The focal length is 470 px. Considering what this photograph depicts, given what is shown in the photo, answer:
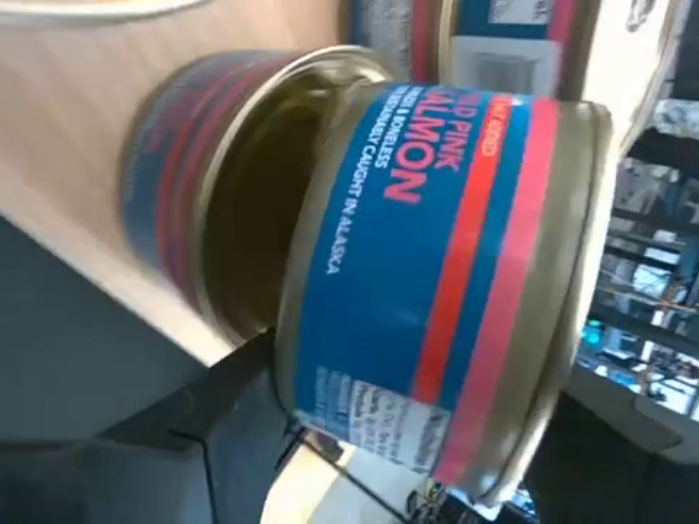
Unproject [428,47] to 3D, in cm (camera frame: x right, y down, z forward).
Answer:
(2.5, -6.7, 14.7)

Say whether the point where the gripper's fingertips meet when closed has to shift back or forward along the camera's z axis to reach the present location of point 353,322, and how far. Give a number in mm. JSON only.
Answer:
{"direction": "back", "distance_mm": 32}

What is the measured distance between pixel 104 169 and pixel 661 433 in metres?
0.13

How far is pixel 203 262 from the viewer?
104 millimetres

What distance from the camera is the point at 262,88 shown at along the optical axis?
0.326 ft

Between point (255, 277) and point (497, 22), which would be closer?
point (255, 277)

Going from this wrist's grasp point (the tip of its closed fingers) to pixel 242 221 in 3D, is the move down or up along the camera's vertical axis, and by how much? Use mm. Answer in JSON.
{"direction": "up", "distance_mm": 28}

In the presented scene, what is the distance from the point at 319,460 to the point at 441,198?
0.951 ft

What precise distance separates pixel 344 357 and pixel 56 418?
0.15 metres

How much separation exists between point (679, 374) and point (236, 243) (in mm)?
4984

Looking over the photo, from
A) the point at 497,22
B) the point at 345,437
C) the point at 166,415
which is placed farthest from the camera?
the point at 497,22

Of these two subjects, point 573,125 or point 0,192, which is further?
point 0,192

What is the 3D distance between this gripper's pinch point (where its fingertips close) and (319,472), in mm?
256

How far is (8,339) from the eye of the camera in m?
0.15

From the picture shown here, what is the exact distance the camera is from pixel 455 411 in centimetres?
7.6

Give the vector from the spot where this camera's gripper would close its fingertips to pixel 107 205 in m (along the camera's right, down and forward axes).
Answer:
(-0.074, -0.034, 0.013)

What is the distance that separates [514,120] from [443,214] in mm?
22

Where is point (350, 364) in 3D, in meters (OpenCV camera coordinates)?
(0.000, 0.017, 0.079)

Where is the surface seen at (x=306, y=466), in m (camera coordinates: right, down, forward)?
(-0.028, 0.135, 0.309)

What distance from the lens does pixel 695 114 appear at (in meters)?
4.46

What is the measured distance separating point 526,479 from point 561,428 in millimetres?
19

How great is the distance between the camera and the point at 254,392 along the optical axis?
0.08m

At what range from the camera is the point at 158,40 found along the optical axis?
11.9 centimetres

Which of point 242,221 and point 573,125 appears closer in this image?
point 573,125

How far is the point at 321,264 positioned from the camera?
0.08 meters

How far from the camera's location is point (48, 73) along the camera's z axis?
0.339 feet

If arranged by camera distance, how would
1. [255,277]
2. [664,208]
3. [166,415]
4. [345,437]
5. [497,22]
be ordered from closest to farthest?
[166,415]
[345,437]
[255,277]
[497,22]
[664,208]
